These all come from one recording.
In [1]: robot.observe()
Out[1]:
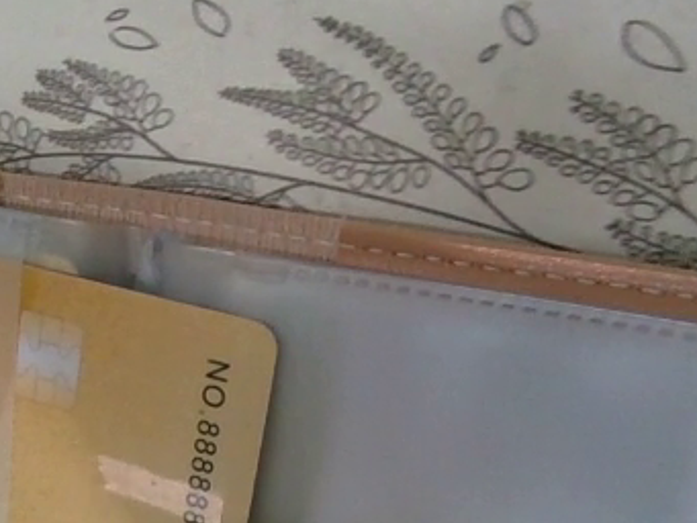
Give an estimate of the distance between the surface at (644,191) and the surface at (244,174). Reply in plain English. Around 44 millimeters, point to point.
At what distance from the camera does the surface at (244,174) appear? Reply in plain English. 95 millimeters from the camera.
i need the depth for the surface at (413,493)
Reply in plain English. 94 millimeters or so.
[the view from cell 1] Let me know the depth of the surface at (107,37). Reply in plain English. Depth: 97 millimeters.
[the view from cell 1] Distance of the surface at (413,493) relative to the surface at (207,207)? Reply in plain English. Around 42 millimeters, point to point.
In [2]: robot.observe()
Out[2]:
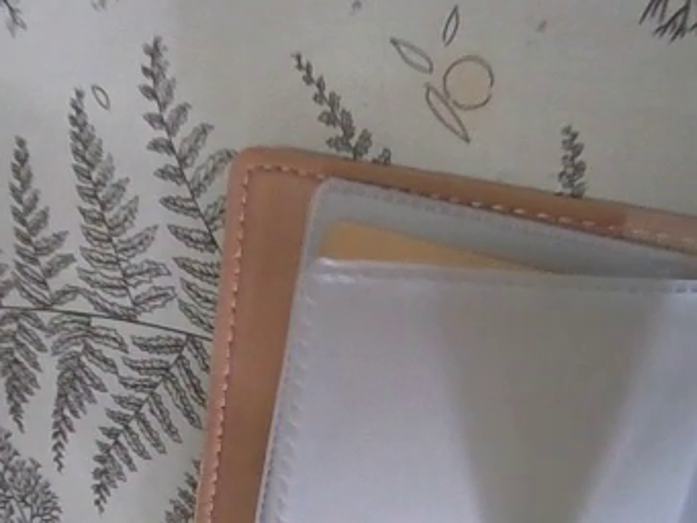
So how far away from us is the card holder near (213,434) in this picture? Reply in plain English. That's 140 millimeters.
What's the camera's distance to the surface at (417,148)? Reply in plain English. About 123 millimeters from the camera.
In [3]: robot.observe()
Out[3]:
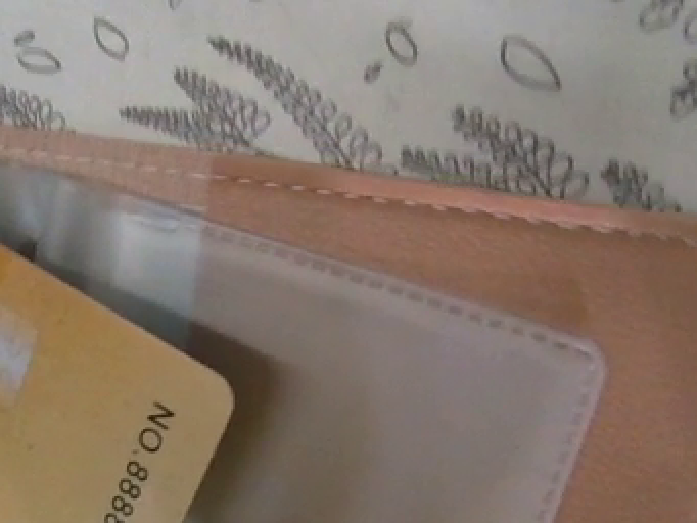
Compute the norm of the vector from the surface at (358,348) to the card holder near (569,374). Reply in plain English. ~22 millimeters
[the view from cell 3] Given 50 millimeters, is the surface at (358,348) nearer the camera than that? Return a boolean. False
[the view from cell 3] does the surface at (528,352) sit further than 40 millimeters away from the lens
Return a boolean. True
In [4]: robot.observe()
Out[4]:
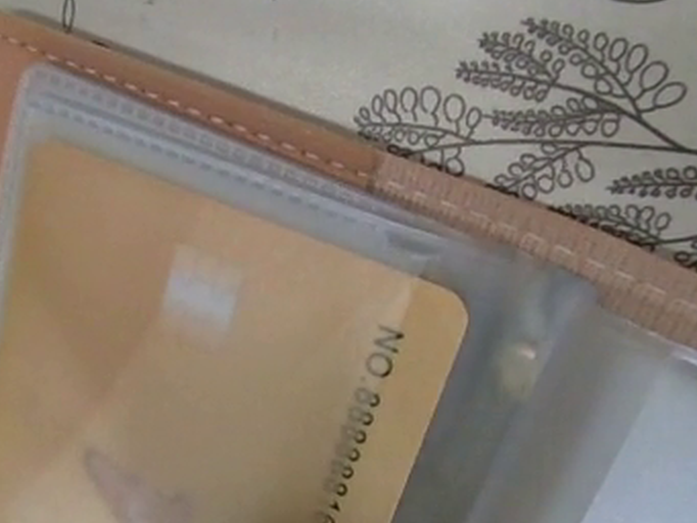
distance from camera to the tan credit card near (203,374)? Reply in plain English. Roughly 94 millimeters.
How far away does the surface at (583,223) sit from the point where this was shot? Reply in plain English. I'd estimate 83 millimeters.
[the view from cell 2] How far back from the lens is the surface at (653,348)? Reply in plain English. That's 107 millimeters.
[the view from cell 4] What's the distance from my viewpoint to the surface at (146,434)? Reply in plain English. Roughly 98 millimeters from the viewpoint.
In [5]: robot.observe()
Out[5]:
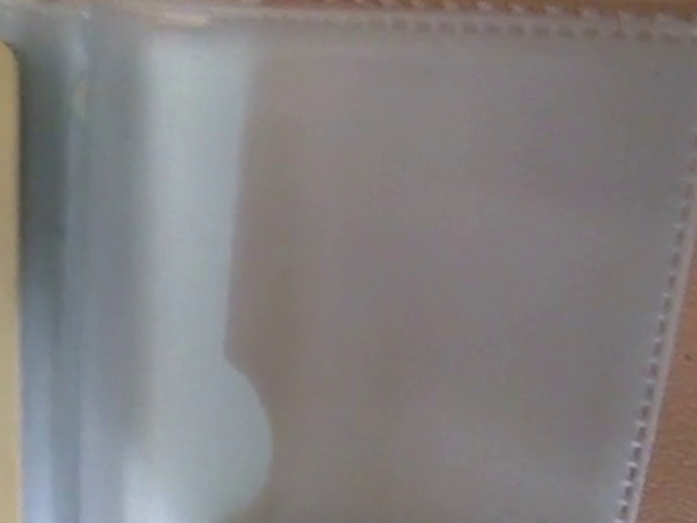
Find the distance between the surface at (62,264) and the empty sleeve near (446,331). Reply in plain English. I get 47 millimeters.
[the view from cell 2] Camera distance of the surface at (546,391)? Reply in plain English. 108 millimeters or so.
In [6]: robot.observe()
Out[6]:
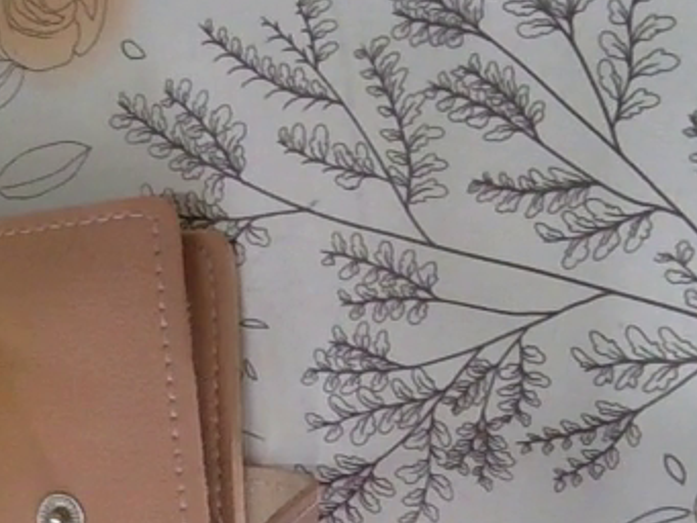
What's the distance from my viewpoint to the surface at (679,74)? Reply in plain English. The surface at (679,74) sits about 120 millimeters away.
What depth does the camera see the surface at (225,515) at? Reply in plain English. It's 132 millimeters away.
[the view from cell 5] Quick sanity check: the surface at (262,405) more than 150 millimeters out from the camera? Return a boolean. False
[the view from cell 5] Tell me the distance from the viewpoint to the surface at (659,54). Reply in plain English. It's 78 millimeters away.
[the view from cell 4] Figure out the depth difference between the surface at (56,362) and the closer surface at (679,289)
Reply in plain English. The surface at (56,362) is 22 millimeters farther back.
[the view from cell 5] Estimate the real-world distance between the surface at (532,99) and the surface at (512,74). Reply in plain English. About 3 millimeters apart.
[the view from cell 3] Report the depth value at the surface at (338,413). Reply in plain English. 90 millimeters from the camera.
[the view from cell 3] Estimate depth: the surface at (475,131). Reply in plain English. The camera is 86 millimeters from the surface at (475,131).
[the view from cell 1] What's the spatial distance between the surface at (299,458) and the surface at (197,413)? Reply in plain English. Somewhere around 14 millimeters.
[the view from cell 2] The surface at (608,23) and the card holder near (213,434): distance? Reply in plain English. ~90 millimeters
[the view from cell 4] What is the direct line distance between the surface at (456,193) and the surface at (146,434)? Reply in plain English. They're about 48 millimeters apart.
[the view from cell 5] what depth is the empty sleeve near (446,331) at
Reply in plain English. Roughly 85 millimeters from the viewpoint.
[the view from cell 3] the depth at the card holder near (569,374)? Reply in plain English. About 84 millimeters.
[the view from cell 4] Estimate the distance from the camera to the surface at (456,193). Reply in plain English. Estimated at 85 millimeters.
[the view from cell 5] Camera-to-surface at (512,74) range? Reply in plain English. I'd estimate 80 millimeters.
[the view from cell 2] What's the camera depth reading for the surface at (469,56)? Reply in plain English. The camera is 119 millimeters from the surface at (469,56).
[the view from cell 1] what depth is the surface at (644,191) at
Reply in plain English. 87 millimeters or so.
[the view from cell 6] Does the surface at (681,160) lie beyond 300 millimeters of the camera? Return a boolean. False
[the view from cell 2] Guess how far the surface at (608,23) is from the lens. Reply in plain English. Roughly 112 millimeters.
